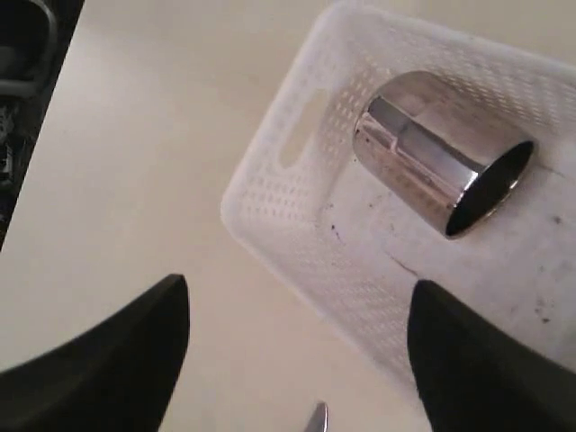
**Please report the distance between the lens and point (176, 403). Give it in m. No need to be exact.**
0.39

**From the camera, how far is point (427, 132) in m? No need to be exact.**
0.24

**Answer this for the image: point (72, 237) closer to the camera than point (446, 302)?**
no

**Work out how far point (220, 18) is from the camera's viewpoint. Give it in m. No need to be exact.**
0.45

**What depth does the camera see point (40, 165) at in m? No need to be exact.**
0.63

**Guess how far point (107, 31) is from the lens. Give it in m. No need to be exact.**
0.58

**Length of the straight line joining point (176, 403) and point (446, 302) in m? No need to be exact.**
0.36

